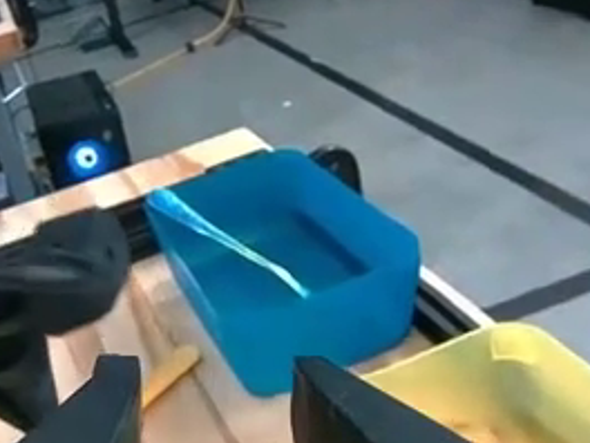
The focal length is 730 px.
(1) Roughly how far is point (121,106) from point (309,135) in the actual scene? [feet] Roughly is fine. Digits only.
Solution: 4
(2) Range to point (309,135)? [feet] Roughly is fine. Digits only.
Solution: 9
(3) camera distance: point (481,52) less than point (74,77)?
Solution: no
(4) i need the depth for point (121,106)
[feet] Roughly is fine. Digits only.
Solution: 11
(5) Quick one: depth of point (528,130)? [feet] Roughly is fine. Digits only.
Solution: 8
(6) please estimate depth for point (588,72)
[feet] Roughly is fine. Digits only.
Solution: 10
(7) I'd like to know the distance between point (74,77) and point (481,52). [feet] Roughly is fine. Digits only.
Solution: 6
